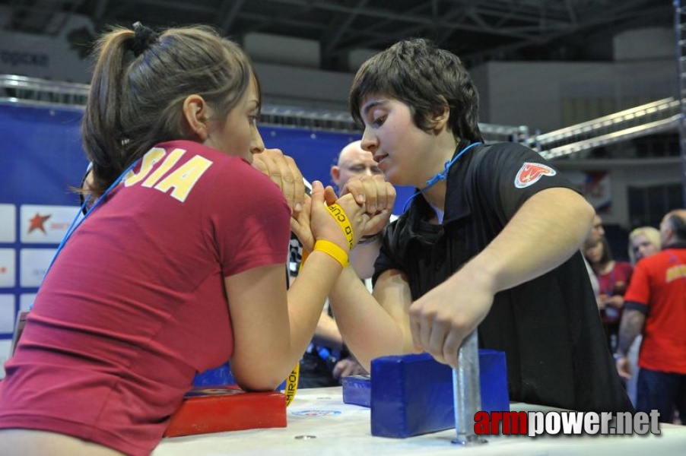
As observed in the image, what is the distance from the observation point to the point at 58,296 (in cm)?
87

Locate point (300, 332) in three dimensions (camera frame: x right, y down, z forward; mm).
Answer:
(-60, 148, 1010)

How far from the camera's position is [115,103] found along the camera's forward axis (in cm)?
103

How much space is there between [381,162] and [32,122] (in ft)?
6.82

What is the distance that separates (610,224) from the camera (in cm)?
1411

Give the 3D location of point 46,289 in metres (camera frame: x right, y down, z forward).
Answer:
(-0.38, 0.08, 0.91)

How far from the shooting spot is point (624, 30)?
539 inches

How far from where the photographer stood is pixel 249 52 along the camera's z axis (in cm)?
1130

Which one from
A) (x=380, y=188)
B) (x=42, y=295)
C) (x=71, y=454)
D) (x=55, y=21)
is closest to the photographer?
(x=71, y=454)

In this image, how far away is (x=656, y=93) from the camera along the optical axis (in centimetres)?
1295

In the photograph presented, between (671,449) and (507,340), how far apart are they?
46cm

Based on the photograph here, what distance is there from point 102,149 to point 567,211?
680mm

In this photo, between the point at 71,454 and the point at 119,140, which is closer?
the point at 71,454

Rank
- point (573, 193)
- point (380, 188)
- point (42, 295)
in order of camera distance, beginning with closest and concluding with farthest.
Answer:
1. point (42, 295)
2. point (573, 193)
3. point (380, 188)

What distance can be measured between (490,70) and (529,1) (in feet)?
6.74

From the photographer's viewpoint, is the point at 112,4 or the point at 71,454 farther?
the point at 112,4

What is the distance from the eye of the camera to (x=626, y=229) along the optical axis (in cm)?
1401

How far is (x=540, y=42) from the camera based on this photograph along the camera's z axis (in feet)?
42.7

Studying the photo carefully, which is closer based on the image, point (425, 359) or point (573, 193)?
point (425, 359)

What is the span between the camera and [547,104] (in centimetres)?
1330

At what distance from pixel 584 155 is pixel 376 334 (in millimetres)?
13310

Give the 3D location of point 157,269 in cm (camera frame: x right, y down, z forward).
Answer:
(-22, 5, 86)

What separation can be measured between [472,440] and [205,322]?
13.9 inches
